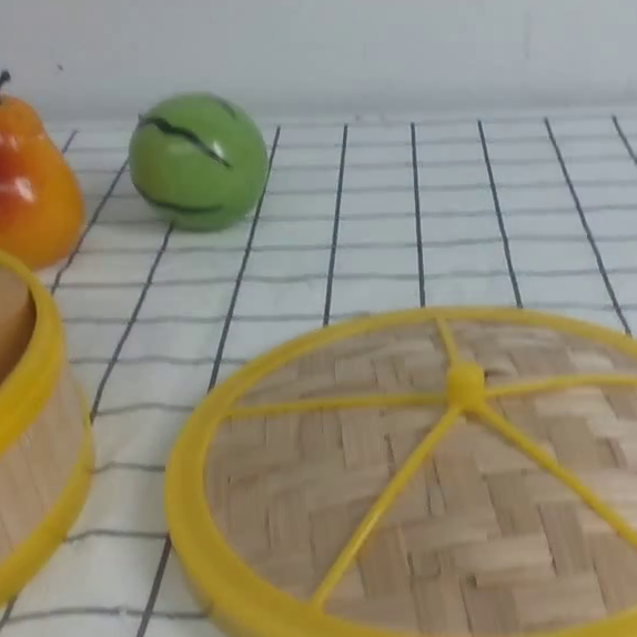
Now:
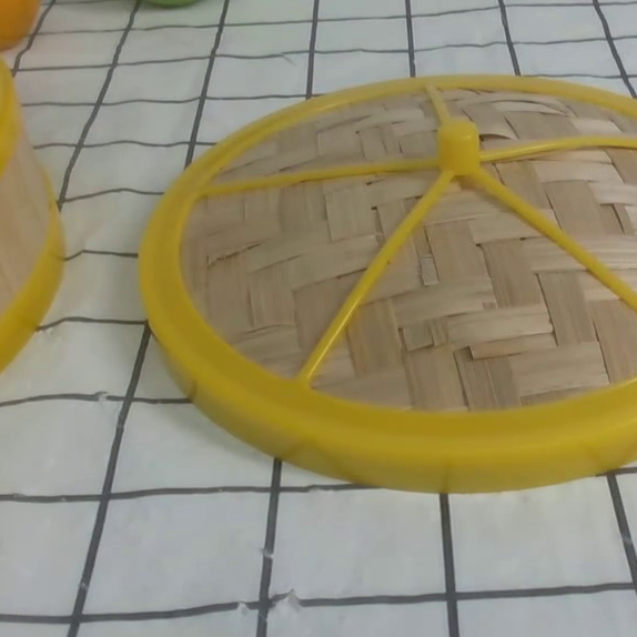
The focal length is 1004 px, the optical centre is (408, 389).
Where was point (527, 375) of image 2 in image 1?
[529, 604]
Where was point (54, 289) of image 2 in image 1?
[83, 501]
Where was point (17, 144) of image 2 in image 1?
[61, 372]
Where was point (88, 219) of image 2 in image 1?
[118, 433]
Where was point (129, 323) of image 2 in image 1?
[151, 536]
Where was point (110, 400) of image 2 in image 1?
[130, 614]
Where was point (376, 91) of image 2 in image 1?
[390, 321]
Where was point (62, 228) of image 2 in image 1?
[93, 441]
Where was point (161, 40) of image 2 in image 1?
[192, 261]
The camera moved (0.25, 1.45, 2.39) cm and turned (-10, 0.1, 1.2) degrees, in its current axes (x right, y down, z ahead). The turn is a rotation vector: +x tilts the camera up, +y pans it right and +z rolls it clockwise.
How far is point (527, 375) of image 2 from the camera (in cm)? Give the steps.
Match in image 1: (529, 604)
Lens distortion: small
With the camera's turn undone = (529, 604) rotated by (10, -0.1, -1.2) degrees = (527, 423)
Parallax in y = 423 - 375 = 48 px
Pixels from centre = 423 - 389 = 34 px
Depth = (focal length * move down - pixels from centre * move ahead) / parallax = (1004 * 1.45 - 34 * 2.39) / 48 = (1455.8 - 81.26) / 48 = 1374.54 / 48 = 28.6 cm
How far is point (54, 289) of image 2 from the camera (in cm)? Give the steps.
Match in image 1: (83, 501)
Lens distortion: small
With the camera's turn undone = (83, 501) rotated by (10, -0.1, -1.2) degrees = (83, 332)
Parallax in y = 332 - 289 = 43 px
Pixels from centre = 332 - 389 = -57 px
Depth = (focal length * move down - pixels from centre * move ahead) / parallax = (1004 * 1.45 - (-57) * 2.39) / 43 = (1455.8 - (-136.23)) / 43 = 1592.03 / 43 = 37.0 cm
